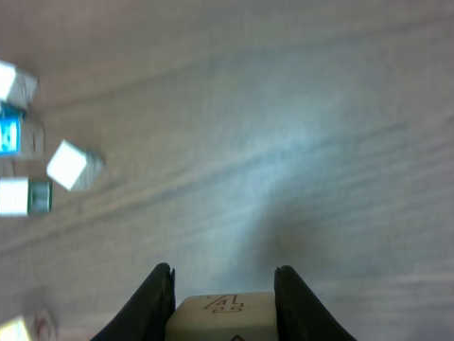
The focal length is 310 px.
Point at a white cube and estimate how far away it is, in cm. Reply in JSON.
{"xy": [8, 84], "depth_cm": 28.8}
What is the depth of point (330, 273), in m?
0.256
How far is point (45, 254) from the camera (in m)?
0.296
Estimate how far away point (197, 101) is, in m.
0.290
